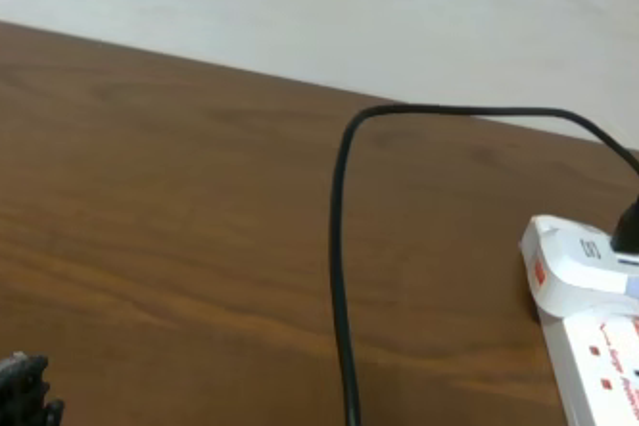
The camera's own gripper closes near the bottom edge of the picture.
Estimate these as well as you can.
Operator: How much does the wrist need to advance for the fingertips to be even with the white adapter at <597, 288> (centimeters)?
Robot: About 20.8 centimeters, forward only.
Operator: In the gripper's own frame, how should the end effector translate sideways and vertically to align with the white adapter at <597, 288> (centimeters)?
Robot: Go 13.5 centimeters right and 11.8 centimeters down.
